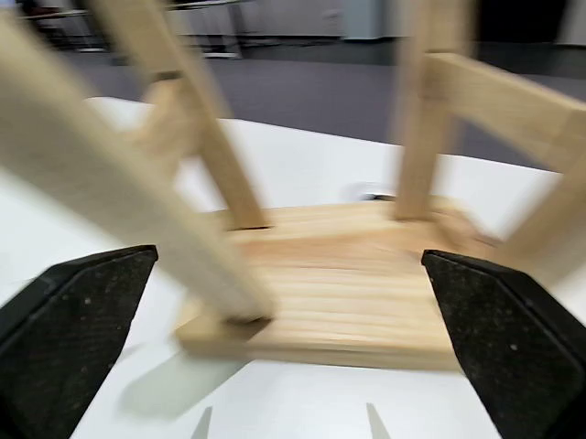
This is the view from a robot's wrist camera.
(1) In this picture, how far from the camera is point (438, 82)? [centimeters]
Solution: approximately 17.8 cm
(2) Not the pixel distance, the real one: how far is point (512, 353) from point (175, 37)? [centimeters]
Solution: approximately 21.8 cm
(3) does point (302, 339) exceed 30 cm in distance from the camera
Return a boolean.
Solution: false
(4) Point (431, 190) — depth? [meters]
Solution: approximately 0.238 m
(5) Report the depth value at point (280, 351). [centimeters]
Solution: approximately 17.9 cm
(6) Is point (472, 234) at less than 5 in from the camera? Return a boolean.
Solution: false
